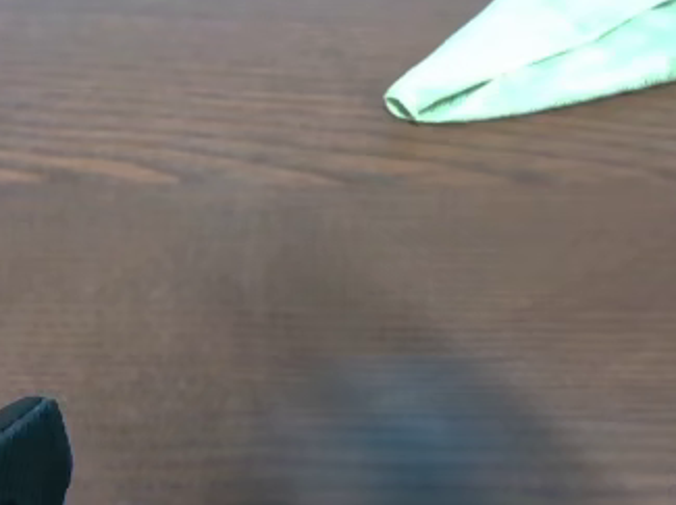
How far forward until the jaws are level with the cloth at (589, 32) in mm? Format: JSON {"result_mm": 347}
How far apart sideways are the gripper tips and the cloth at (589, 32), and in what direction in mm? Format: JSON Count right as positive. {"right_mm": 134}
